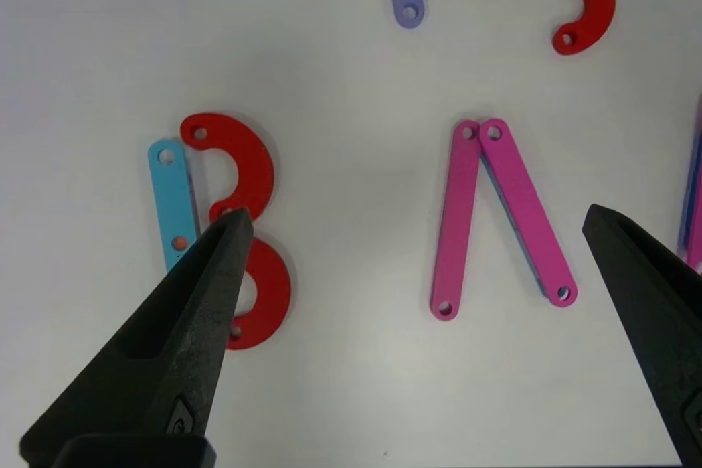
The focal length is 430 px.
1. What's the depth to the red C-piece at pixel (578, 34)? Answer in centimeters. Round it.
28 centimeters
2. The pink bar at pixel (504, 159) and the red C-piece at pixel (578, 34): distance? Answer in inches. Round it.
4 inches
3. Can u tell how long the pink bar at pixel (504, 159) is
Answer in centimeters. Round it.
13 centimeters
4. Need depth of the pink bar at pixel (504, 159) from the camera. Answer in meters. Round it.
0.28 meters
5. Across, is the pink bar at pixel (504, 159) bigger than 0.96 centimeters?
Yes
